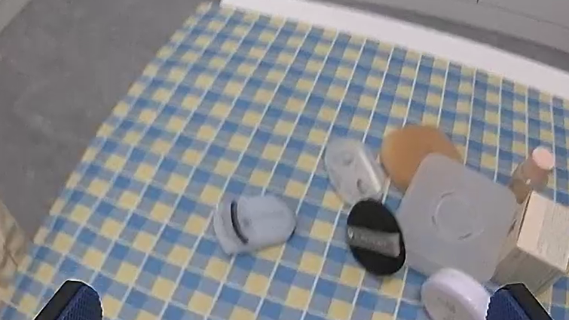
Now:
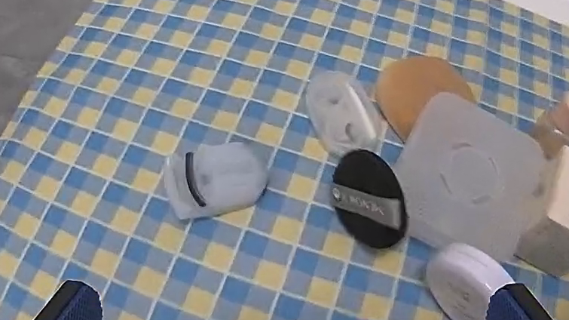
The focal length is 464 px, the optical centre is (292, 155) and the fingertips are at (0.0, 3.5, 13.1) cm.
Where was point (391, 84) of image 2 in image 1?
[392, 148]
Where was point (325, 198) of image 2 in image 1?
[341, 238]
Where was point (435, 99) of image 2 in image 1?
[427, 159]
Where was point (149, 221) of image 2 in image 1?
[200, 256]
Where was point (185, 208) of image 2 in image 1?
[231, 245]
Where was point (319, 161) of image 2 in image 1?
[336, 210]
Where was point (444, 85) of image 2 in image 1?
[435, 148]
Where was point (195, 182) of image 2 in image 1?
[239, 224]
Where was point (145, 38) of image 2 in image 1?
[189, 109]
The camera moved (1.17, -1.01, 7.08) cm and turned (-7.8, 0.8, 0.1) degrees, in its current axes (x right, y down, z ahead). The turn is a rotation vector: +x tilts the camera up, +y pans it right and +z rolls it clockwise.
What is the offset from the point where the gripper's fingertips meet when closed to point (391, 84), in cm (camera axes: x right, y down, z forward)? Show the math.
Same point in image 1: (392, 148)
Lens distortion: small
Corrected for the turn = (392, 148) rotated by (7.8, -0.8, -0.1) degrees = (386, 84)
Disparity in x = 386 - 391 = -5 px, too small to triangulate
Depth ≈ 28.9 cm
Right of the camera ≈ 6.3 cm
Down from the camera ≈ -4.5 cm
From the fingertips = (right, down, depth) - fingertips = (6.3, -4.5, 28.9) - (0.0, 3.5, 13.1) = (6.3, -8.0, 15.8) cm
Is that point where the fingertips would close? no
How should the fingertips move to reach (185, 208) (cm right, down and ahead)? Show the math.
Same point in image 1: (231, 245)
Lens distortion: small
Corrected for the turn = (231, 245) rotated by (7.8, -0.8, -0.1) degrees = (226, 181)
Disparity in x = 226 - 185 = 41 px
Pixels from centre = 226 - 292 = -66 px
Depth = (focal length * move right - pixels from centre * move ahead) / disparity = (464 * 1.17 - (-66) * 7.08) / 41 = (542.88 - (-467.28)) / 41 = 1010.16 / 41 = 24.6 cm
Right of the camera ≈ -5.8 cm
Down from the camera ≈ 2.9 cm
From the fingertips = (right, down, depth) - fingertips = (-5.8, 2.9, 24.6) - (0.0, 3.5, 13.1) = (-5.8, -0.6, 11.5) cm
Is that point where the fingertips would close? no
